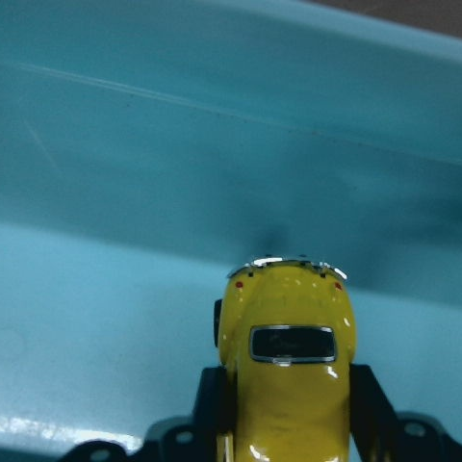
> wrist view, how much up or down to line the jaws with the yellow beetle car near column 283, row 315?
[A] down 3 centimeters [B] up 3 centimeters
[B]
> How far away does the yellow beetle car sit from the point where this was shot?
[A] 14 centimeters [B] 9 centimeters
[A]
